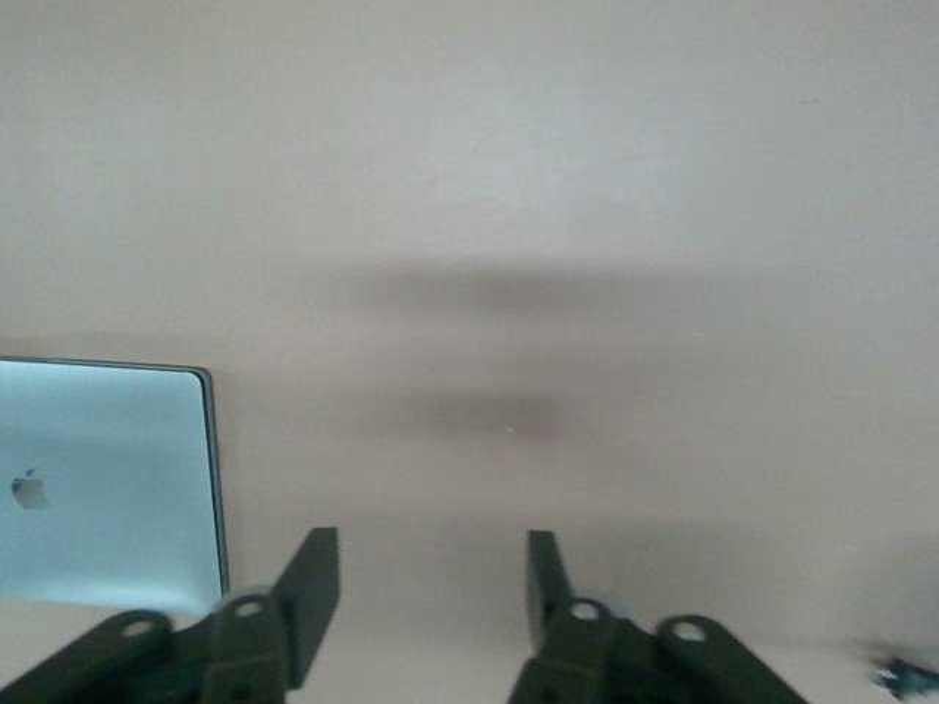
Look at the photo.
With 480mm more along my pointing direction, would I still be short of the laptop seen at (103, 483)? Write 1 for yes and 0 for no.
0

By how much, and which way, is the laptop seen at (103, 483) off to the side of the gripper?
Taken left-right from the claw, the laptop seen at (103, 483) is located 279mm left.

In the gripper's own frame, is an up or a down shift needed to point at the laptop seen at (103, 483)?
To aim directly at the laptop seen at (103, 483), the end effector must shift, in its own frame, down.

